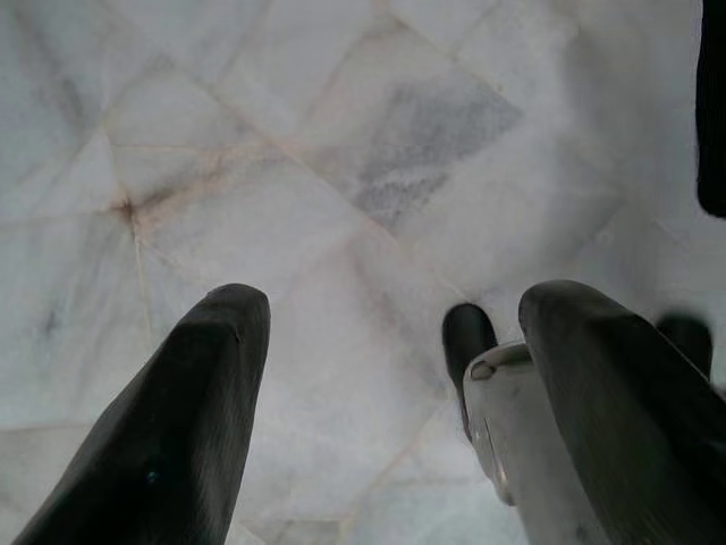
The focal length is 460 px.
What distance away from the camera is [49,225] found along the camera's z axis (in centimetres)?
69.0

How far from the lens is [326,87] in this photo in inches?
25.47

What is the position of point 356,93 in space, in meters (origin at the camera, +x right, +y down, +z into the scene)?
(-0.015, -0.247, 0.642)

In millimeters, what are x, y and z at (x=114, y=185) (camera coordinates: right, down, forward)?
(-381, -125, 680)

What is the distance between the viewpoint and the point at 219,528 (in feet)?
0.22

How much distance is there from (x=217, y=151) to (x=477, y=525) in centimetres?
63.9

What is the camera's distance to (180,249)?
669mm

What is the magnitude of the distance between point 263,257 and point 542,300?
0.59 m

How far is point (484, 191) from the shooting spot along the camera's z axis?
2.047 feet

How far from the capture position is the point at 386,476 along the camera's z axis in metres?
0.63

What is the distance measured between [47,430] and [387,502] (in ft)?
1.72

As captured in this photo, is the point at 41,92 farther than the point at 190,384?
Yes

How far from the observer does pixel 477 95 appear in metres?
0.63

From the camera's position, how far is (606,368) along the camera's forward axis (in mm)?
68

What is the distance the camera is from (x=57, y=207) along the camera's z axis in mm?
689

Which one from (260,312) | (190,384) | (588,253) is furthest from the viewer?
(588,253)

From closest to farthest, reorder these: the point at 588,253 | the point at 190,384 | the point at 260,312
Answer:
the point at 190,384 < the point at 260,312 < the point at 588,253

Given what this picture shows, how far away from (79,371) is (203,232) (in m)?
0.29

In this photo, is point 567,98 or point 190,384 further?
point 567,98

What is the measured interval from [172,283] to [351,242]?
10.72 inches

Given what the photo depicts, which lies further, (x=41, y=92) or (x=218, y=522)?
(x=41, y=92)

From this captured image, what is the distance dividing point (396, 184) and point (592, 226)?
0.886 ft

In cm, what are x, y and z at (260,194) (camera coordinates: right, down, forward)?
(-15.4, -10.7, 65.6)
